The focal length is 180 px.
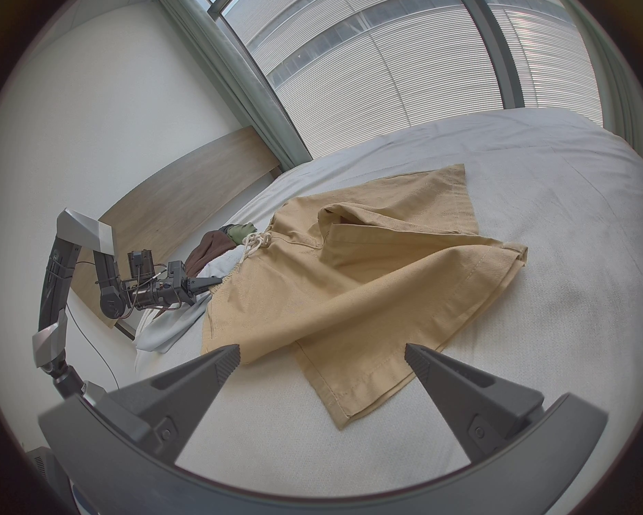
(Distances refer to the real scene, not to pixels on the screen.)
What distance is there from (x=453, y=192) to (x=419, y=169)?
0.448 ft

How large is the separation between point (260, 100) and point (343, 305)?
1.408 meters

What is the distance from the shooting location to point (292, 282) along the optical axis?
241 millimetres

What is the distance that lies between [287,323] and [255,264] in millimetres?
225

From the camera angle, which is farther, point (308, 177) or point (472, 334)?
point (308, 177)

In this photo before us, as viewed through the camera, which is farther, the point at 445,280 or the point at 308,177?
the point at 308,177

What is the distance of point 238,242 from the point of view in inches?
19.19

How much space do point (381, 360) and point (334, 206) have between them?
0.499ft

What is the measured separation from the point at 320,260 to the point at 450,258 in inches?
6.40

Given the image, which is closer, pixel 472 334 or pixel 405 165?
pixel 472 334

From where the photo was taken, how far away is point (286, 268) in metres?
0.276

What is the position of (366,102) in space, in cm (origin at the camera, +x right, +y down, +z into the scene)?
(26.7, -92.3, 83.2)

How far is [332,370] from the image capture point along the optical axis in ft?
0.453

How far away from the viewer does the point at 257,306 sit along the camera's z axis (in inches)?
9.64

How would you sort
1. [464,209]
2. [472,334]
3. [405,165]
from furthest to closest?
[405,165] > [464,209] > [472,334]

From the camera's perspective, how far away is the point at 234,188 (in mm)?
1032

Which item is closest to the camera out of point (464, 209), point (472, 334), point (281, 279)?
point (472, 334)

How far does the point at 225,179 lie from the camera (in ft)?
3.225

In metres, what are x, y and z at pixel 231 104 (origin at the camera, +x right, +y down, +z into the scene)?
(-0.686, -1.159, 1.000)

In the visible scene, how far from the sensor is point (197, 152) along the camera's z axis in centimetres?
84.6

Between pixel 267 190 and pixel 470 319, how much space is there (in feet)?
3.719

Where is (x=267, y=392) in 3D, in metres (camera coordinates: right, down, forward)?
(-0.055, 0.135, 0.148)

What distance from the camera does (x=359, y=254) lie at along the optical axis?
19.7 cm
